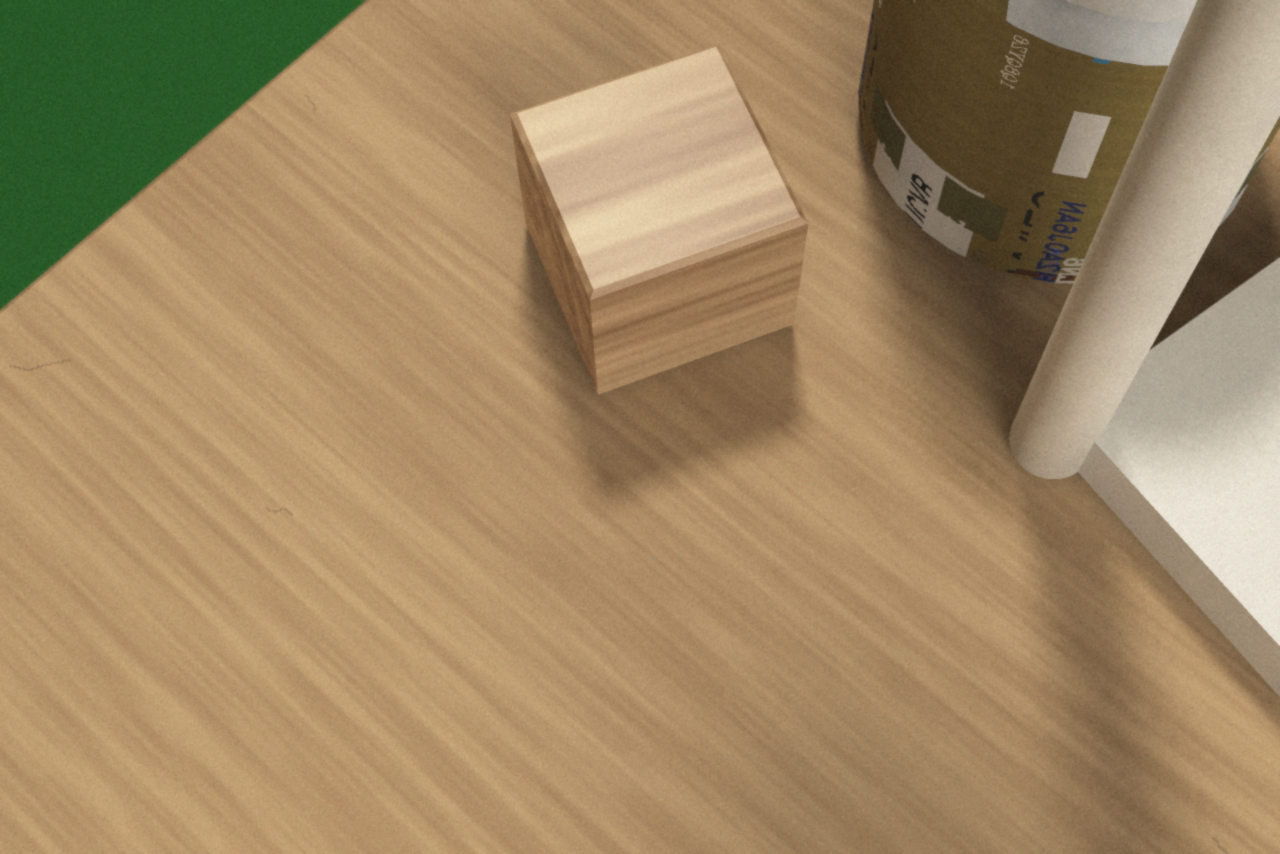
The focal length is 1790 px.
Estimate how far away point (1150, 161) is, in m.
0.25
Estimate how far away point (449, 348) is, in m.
0.36
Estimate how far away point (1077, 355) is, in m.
0.30
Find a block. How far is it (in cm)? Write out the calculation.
Location: (660, 217)
Opposite edges: (615, 79), (713, 352)
Apparent size = √((713 - 615)² + (352 - 79)²) = 290 px
Physical size ≈ 5.7 cm
Depth = focal length · physical size / apparent size = 1790 · 5.7 / 290 = 35.2 cm
